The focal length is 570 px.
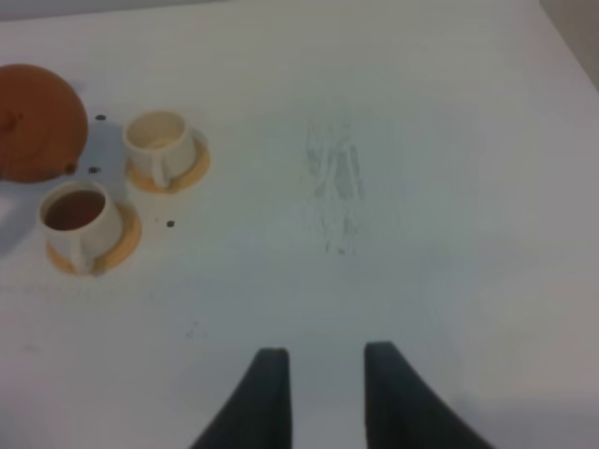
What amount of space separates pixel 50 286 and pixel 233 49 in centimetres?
28.7

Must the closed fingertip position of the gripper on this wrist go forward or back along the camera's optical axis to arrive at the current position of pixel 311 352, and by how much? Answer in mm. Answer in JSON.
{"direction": "forward", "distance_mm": 231}

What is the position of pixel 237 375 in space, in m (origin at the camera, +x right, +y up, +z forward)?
(-0.039, -0.090, 0.343)

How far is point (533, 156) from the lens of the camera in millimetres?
449

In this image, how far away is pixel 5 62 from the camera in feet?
1.822

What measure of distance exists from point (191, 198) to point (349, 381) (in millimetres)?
183

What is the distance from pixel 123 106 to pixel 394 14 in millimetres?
282

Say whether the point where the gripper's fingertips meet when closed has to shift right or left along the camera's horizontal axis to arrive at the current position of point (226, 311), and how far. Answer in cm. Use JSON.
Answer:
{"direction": "left", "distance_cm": 5.1}

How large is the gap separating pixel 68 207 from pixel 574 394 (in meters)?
0.361

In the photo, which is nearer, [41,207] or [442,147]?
[41,207]

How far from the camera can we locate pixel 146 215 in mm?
422

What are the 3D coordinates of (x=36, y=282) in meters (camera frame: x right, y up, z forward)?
(-0.179, -0.039, 0.389)

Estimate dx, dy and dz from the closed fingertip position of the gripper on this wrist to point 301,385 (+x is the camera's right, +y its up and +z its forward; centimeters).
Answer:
(-0.2, -6.5, 21.7)

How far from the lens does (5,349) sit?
0.358 m

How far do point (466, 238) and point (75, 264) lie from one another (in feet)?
0.869

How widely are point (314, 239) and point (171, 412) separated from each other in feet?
0.485

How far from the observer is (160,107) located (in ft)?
1.652

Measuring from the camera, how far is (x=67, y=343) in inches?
14.15

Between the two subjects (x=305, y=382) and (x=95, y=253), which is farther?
(x=95, y=253)

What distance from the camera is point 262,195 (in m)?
0.431

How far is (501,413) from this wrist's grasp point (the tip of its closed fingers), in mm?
242

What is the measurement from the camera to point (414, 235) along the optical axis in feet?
1.325

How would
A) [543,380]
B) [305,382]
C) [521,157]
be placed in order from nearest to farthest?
[543,380]
[305,382]
[521,157]

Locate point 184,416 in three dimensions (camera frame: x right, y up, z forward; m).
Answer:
(-0.067, -0.110, 0.329)

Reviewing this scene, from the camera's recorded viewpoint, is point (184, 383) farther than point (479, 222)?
No

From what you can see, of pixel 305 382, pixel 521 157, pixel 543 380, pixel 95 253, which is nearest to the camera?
pixel 543 380

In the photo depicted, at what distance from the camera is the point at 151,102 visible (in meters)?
0.507
